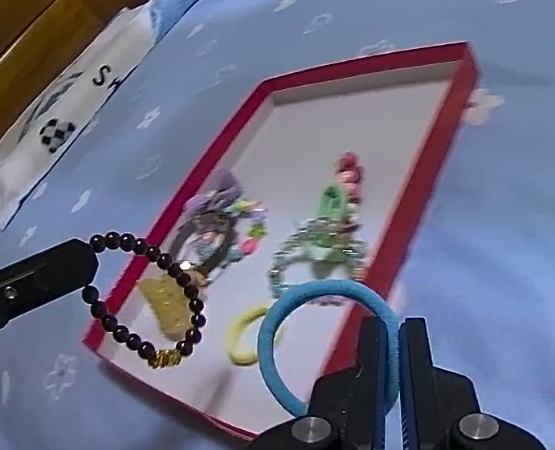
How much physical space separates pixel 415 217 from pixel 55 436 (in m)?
0.318

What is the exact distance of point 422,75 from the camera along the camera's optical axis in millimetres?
348

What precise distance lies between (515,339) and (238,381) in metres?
0.151

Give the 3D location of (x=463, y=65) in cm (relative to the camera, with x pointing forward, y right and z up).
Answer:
(29.9, 12.1, 10.7)

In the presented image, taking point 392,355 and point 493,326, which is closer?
point 392,355

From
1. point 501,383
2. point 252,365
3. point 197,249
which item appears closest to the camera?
point 501,383

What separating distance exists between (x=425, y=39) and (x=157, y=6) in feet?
2.611

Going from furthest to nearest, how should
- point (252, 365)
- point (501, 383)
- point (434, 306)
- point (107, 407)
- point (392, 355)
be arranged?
point (107, 407) > point (252, 365) > point (434, 306) > point (501, 383) > point (392, 355)

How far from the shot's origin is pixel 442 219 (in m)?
0.258

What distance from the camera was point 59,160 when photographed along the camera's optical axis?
2.838 feet

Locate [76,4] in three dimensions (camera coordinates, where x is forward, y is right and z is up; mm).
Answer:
(1223, -597, 600)

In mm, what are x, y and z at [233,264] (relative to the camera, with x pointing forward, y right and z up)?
(340, -31, -27)

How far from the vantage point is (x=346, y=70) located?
39.2 centimetres

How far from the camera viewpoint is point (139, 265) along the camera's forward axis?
0.376 m

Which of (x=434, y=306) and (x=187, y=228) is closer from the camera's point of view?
(x=434, y=306)

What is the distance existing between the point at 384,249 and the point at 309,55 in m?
0.321

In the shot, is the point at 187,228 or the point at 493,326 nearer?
the point at 493,326

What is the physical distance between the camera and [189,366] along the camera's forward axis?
300mm

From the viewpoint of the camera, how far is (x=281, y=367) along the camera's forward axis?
25.7cm

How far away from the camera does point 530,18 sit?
1.057 feet

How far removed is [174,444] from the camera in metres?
0.262

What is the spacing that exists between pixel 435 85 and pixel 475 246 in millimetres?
155

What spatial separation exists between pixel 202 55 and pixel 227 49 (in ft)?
0.222
